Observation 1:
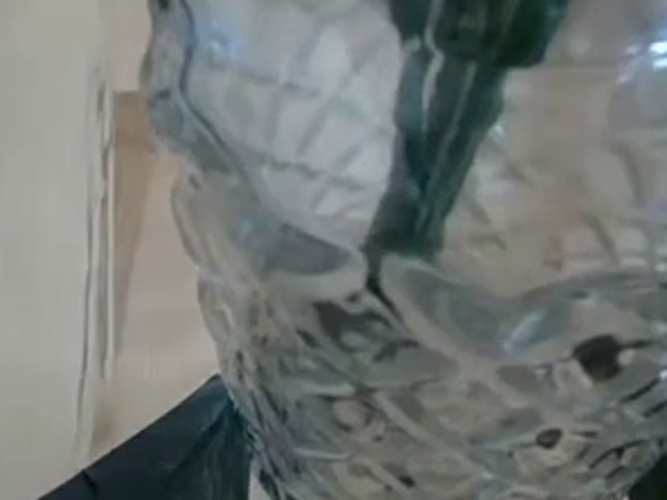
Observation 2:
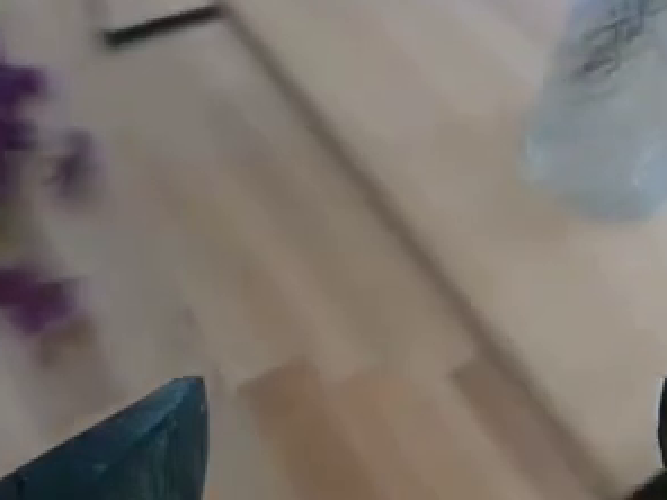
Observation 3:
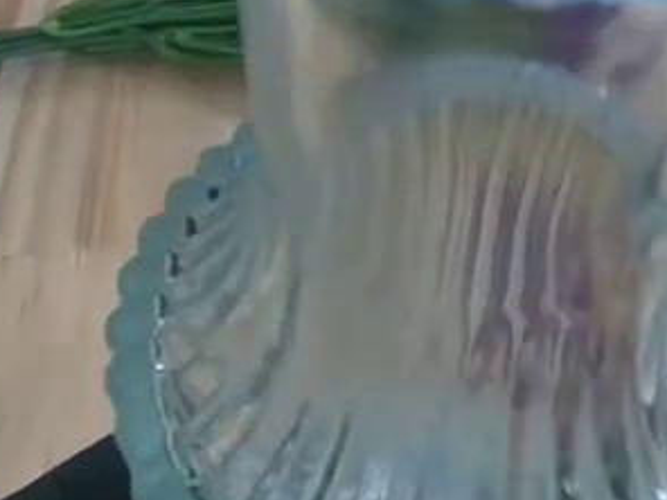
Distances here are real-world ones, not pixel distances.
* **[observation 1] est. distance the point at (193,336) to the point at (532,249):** 10.6 cm
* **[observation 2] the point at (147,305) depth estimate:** 36.4 cm
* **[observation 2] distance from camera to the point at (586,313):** 18.7 cm
